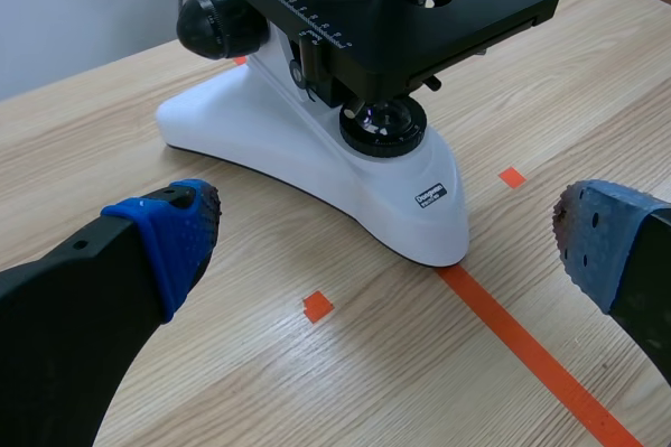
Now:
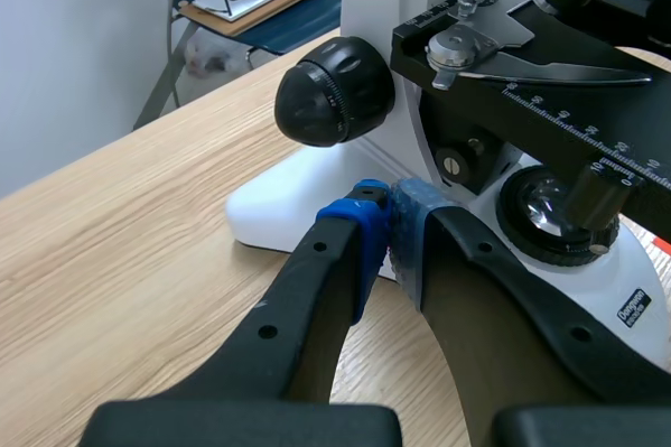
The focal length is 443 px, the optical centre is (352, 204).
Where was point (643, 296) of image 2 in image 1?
[441, 189]
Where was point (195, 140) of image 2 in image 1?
[154, 74]
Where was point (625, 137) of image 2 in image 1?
[331, 21]
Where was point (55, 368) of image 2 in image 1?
[13, 216]
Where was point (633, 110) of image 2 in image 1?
[347, 9]
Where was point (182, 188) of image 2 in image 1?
[135, 107]
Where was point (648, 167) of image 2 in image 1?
[332, 35]
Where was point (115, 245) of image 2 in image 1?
[75, 142]
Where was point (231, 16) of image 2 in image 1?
out of view
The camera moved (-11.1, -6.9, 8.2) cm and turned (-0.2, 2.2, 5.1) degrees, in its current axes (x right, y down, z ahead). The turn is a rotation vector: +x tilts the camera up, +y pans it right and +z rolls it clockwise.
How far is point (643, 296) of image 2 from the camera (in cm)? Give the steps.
In image 1: (441, 189)
Lens distortion: small
Corrected for the turn = (441, 189) rotated by (0.2, -2.2, -5.1) degrees = (422, 181)
Disparity in x = 422 - 643 = -221 px
Pixels from centre = 422 - 352 = 70 px
Depth = (focal length * move right - pixels from centre * move ahead) / disparity = (443 * (-11.1) - 70 * 8.2) / (-221) = (-4917.3 - 574) / (-221) = -5491.3 / (-221) = 24.8 cm
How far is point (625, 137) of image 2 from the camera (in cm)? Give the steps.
In image 1: (331, 21)
Lens distortion: small
Corrected for the turn = (331, 21) rotated by (0.2, -2.2, -5.1) degrees = (298, 22)
Disparity in x = 298 - 625 = -327 px
Pixels from centre = 298 - 352 = -54 px
Depth = (focal length * move right - pixels from centre * move ahead) / disparity = (443 * (-11.1) - (-54) * 8.2) / (-327) = (-4917.3 - (-442.8)) / (-327) = -4474.5 / (-327) = 13.7 cm
